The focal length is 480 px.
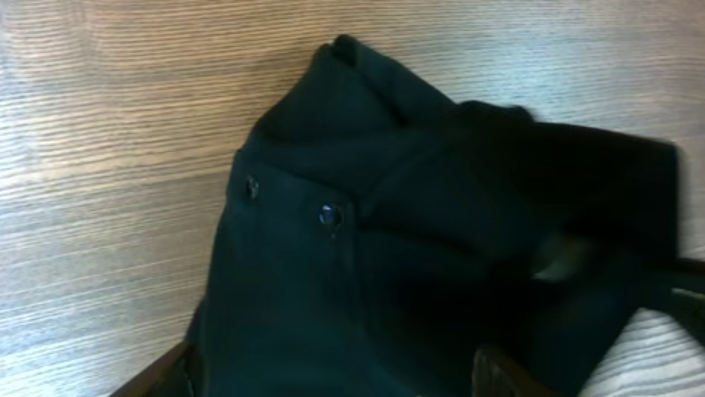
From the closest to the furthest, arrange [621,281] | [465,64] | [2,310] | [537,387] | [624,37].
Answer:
[537,387] → [621,281] → [2,310] → [465,64] → [624,37]

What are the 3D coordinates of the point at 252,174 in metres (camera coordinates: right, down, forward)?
(-0.050, -0.012, 0.237)

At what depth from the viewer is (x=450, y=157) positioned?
0.750 feet

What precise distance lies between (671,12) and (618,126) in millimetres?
85

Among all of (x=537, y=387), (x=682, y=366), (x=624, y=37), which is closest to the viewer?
(x=537, y=387)

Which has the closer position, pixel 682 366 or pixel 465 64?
pixel 465 64

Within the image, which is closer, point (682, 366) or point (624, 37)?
point (624, 37)

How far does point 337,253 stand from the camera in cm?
23.3

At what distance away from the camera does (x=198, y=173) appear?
0.858ft

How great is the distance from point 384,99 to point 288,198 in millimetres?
76

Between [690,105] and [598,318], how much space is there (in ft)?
0.76

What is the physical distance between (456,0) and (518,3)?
1.69 inches

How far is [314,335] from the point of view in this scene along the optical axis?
0.24 meters

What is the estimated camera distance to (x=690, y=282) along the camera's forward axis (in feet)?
0.68

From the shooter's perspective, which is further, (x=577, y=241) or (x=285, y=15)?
(x=285, y=15)

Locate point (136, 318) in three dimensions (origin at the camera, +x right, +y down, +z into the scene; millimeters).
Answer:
(-123, 68, 269)

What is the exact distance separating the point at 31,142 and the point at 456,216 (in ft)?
0.70

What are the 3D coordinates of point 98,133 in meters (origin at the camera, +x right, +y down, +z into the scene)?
(-0.131, -0.033, 0.242)

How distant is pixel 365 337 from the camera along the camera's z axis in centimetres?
24.1

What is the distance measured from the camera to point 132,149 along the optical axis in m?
0.25

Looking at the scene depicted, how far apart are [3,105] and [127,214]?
0.08 m

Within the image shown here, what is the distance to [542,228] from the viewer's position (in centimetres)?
22.8

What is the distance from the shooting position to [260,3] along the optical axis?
25.2 cm
